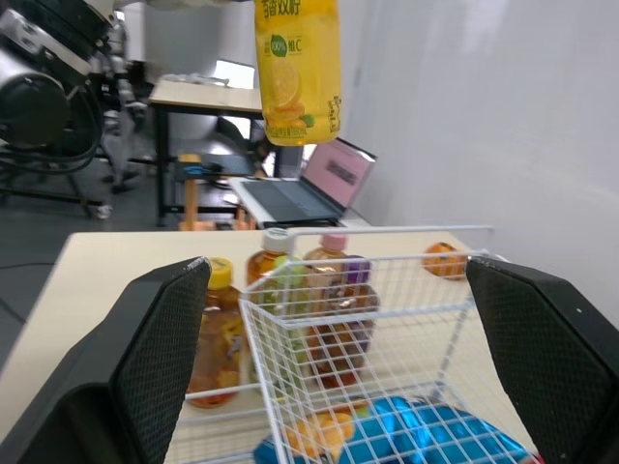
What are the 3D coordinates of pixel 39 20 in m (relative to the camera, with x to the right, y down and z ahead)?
(-0.201, -0.158, 0.277)

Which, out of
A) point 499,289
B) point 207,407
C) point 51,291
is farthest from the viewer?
point 51,291

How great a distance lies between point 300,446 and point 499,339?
232mm

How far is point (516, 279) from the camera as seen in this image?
0.079 metres

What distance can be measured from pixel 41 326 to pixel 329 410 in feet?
1.239

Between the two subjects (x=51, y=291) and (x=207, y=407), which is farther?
(x=51, y=291)

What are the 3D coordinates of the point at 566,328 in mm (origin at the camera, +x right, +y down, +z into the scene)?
(45, 16, 65)

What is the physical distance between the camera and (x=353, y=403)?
0.984 ft

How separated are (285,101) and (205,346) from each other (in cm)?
23.3

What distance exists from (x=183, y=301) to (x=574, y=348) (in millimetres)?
74

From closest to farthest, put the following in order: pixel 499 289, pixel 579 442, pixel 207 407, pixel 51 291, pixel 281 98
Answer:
pixel 579 442 → pixel 499 289 → pixel 281 98 → pixel 207 407 → pixel 51 291

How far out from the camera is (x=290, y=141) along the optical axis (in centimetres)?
26.3

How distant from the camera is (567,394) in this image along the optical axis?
65 mm

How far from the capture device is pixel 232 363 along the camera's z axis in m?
0.375

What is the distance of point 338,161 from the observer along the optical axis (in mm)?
1237

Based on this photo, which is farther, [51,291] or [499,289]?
[51,291]

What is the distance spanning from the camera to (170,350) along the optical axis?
0.074 metres

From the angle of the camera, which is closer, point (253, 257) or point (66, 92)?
point (66, 92)

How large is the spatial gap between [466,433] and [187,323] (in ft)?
0.884

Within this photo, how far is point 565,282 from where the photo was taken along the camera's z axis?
0.075 m

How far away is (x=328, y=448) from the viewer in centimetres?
25.5

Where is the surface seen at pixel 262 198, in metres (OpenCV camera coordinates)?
(-0.153, -0.113, 1.206)
